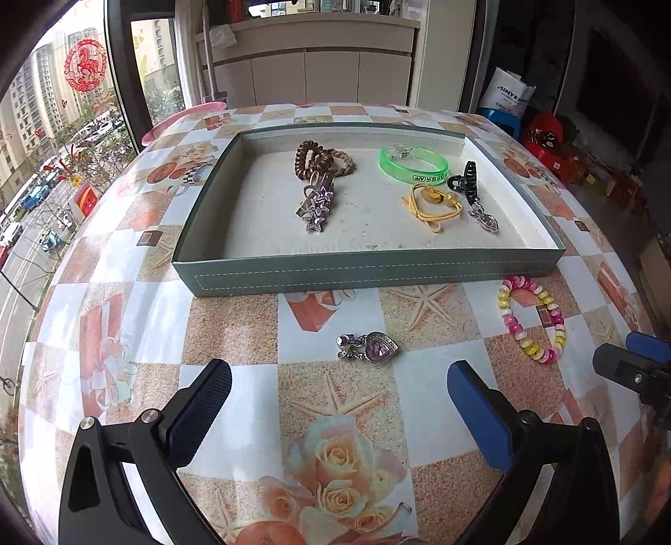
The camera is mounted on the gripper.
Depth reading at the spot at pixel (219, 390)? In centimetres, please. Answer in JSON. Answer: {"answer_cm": 9}
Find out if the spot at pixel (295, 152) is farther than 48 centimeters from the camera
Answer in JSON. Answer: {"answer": false}
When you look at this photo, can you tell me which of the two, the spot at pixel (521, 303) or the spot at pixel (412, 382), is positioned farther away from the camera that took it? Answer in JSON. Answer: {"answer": "spot at pixel (521, 303)"}
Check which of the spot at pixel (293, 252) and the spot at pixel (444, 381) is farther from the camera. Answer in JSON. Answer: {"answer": "spot at pixel (293, 252)"}
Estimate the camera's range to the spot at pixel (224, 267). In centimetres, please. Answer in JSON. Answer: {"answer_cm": 14}
